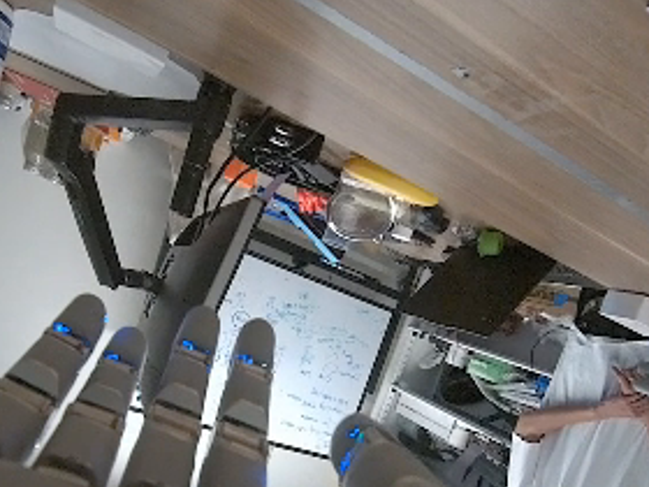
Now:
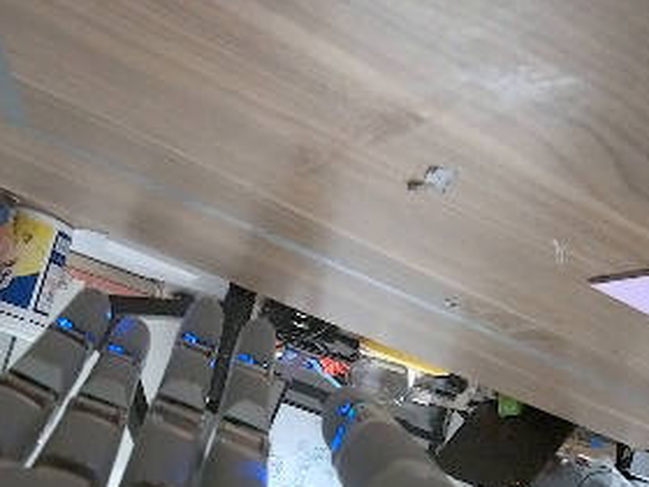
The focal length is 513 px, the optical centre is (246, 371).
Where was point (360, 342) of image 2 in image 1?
[345, 164]
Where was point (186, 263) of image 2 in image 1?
[154, 41]
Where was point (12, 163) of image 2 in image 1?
out of view
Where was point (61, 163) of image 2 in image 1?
out of view
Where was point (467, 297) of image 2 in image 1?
[485, 60]
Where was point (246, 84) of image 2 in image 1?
out of view
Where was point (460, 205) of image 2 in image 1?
out of view
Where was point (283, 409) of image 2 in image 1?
[253, 263]
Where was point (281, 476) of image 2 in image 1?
hidden
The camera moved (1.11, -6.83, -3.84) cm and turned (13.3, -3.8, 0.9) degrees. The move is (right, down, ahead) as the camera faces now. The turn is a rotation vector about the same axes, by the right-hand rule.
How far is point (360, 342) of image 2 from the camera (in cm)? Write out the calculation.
In image 1: (345, 164)
Lens distortion: small, but non-square pixels can throw off triangulation
Depth by eye: about 98.9 cm
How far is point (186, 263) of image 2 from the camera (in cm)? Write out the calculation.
In image 1: (154, 41)
Lens distortion: small, but non-square pixels can throw off triangulation
Depth by eye: about 72.2 cm
